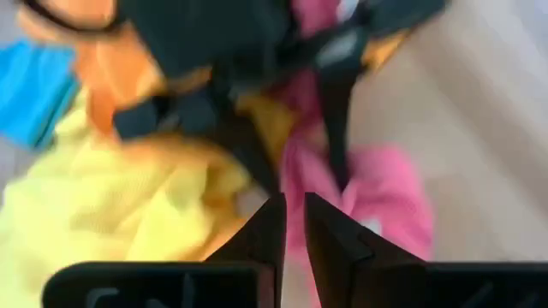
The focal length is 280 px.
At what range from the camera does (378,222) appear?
17.6cm

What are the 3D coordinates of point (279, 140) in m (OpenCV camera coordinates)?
(0.006, -0.011, 0.199)

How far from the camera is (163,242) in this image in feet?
0.570

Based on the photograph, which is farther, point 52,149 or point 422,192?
point 52,149

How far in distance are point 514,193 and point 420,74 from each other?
100mm

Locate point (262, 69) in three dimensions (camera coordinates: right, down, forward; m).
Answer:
(-0.004, -0.045, 0.144)

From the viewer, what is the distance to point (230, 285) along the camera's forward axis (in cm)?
3.5

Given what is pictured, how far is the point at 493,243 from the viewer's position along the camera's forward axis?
0.163 meters

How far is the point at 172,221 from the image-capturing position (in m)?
0.174

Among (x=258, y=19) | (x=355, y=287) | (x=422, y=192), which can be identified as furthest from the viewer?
(x=422, y=192)

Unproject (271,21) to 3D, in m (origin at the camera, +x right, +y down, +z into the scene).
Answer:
(0.000, -0.043, 0.087)

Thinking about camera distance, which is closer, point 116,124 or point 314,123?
point 116,124

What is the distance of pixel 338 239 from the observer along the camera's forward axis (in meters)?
0.069

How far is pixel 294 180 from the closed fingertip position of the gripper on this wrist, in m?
0.083

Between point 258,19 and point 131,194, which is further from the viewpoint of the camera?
point 131,194

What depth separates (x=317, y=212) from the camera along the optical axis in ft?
0.283

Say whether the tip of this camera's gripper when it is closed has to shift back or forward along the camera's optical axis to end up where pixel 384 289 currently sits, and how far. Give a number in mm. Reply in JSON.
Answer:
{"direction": "back", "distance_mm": 61}

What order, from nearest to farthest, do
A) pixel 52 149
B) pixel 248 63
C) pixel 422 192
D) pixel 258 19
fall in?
1. pixel 258 19
2. pixel 248 63
3. pixel 422 192
4. pixel 52 149

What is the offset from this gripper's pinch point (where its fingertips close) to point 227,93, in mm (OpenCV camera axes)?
(-35, -53, 45)

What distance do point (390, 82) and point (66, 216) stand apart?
265 mm

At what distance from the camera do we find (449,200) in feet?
0.578

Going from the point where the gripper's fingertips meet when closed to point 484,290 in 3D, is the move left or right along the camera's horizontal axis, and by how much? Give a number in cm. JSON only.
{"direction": "right", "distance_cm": 1.7}

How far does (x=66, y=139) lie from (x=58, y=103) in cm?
3.9

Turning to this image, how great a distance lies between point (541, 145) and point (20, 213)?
1.331ft

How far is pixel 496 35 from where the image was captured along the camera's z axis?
20.2 centimetres

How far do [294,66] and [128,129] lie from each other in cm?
9.9

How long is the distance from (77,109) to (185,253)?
19.1cm
